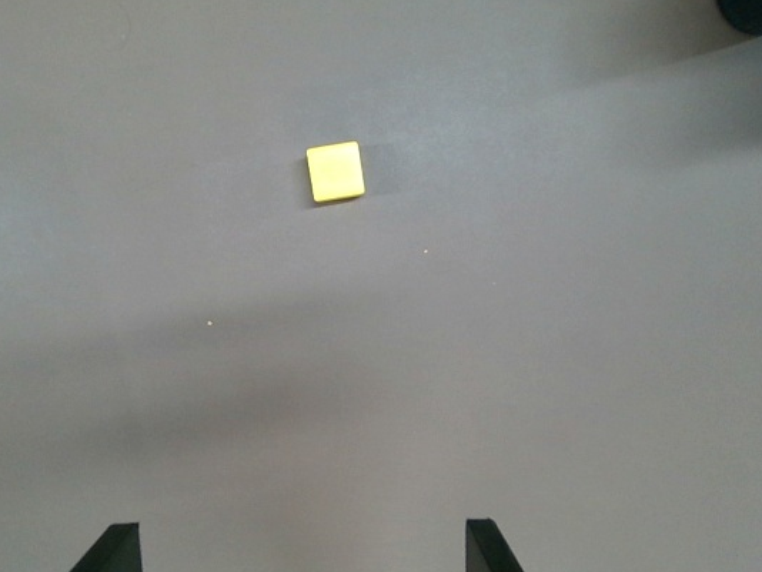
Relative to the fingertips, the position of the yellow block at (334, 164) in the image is higher.
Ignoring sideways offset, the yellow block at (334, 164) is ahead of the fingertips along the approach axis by 38.6 centimeters.
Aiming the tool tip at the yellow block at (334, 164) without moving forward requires 0.9 centimeters to the right and 17.4 centimeters up.
